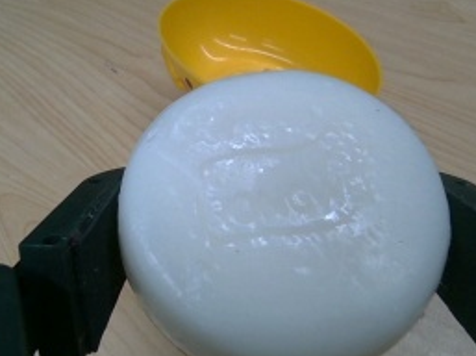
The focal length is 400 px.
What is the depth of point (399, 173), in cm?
7.8
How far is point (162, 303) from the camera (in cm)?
7.1
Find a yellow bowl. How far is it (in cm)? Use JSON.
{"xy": [234, 30], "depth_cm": 22.9}
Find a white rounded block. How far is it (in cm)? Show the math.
Location: (284, 212)
Edges: (123, 246), (447, 210)
Size in pixels = sqrt((447 - 123)^2 + (246 - 210)^2) = 326 px
Physical size ≈ 6.3 cm
Depth = focal length * physical size / size in pixels = 400 * 6.3 / 326 = 7.7 cm
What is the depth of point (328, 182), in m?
0.075
